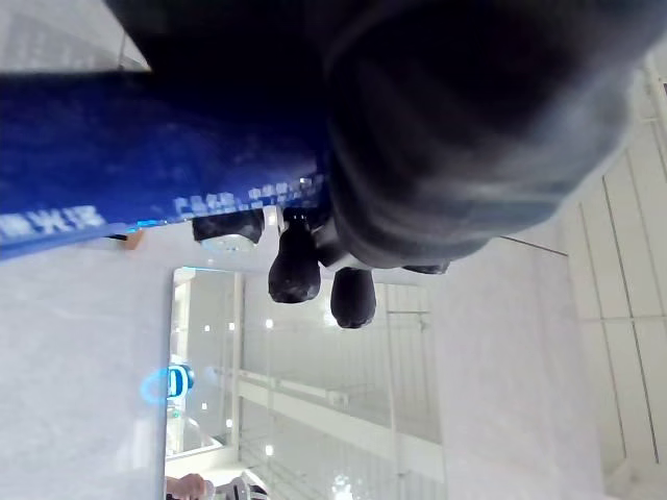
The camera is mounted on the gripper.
Query: how far is it the tube seen at (126, 156) to the surface at (425, 186)
Result: 6.0 cm
Query: Could you estimate how far the tube seen at (126, 156) is from the camera?
Result: 6.3 cm
Query: What's the depth to the surface at (40, 172)?
Result: 6.0 cm
Query: Am I right that the surface at (624, 136) is closer to the camera than the surface at (223, 220), or not?
Result: yes
Query: Looking at this photo, what's the depth of the surface at (342, 195)?
Result: 7.6 cm
